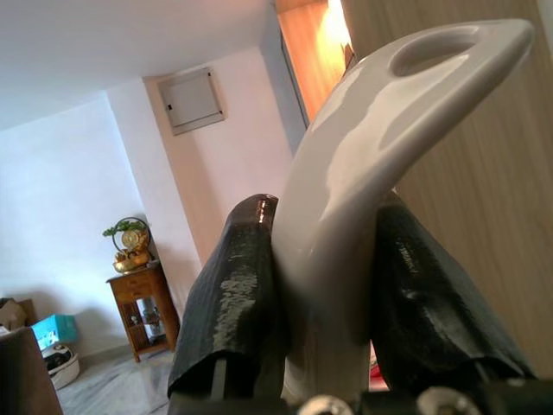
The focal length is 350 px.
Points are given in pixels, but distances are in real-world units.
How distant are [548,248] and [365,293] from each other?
1.09m

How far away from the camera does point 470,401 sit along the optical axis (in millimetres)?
60

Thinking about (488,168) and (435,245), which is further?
(488,168)

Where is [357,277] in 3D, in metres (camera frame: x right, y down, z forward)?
(0.014, 0.014, 0.062)

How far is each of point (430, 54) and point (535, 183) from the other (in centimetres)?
106.6

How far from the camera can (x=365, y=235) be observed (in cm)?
5.9

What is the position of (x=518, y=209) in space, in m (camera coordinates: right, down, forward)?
(0.634, 0.021, 0.909)

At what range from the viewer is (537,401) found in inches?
2.93

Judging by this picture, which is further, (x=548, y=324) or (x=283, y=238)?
(x=548, y=324)

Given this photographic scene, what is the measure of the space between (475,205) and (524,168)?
162mm

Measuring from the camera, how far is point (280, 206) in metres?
0.07

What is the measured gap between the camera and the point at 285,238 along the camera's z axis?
6.3cm

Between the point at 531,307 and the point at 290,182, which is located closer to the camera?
the point at 290,182

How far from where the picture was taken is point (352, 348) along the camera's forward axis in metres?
0.07

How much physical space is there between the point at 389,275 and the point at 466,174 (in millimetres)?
988

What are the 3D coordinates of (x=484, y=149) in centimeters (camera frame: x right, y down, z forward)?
(55.0, -14.0, 91.8)

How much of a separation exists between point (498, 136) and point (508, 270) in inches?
13.98

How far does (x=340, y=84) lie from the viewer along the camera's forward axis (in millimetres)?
70

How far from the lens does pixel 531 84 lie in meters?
0.92

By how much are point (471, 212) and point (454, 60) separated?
0.98 m

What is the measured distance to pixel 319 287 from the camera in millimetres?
61
